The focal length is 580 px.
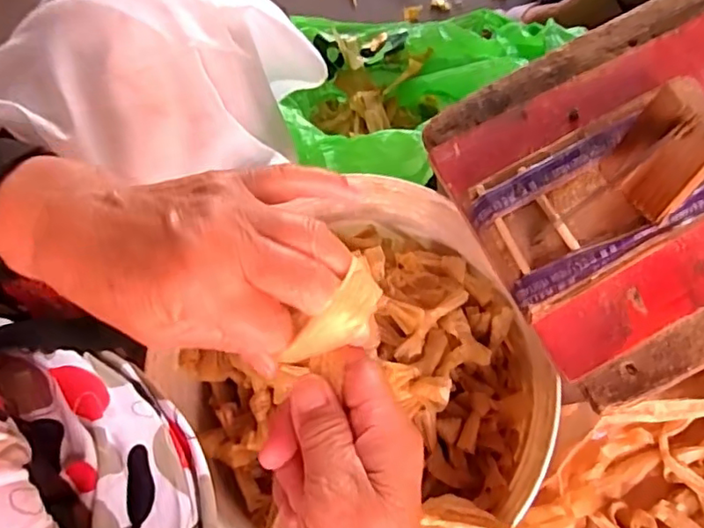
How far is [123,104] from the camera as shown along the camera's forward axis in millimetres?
420

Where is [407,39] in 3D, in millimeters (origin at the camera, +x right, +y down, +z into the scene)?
(76, -307, 797)

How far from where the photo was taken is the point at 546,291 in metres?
0.321

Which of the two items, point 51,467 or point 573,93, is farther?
point 573,93

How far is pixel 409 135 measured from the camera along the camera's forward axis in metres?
0.630

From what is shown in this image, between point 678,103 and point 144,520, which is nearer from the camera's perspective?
point 678,103

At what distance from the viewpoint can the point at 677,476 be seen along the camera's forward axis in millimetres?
673

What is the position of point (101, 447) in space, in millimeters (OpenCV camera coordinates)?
(-137, 101, 334)

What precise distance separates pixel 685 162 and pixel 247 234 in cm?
22.1

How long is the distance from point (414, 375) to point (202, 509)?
0.554ft

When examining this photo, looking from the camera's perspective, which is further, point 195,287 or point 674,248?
point 674,248

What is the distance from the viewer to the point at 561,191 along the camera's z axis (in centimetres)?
34.1

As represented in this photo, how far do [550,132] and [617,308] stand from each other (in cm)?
11.7

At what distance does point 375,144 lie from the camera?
0.623 metres

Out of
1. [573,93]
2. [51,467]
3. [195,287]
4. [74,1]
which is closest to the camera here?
[195,287]

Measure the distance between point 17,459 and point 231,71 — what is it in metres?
0.320

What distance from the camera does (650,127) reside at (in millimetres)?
294

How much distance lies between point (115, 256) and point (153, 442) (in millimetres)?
150

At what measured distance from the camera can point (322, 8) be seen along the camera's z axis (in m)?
0.951

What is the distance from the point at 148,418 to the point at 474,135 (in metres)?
0.269

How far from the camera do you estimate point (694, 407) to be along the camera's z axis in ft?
1.957

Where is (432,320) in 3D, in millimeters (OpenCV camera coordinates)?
(64, 45, 457)

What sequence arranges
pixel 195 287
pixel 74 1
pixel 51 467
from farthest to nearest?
pixel 74 1 → pixel 51 467 → pixel 195 287
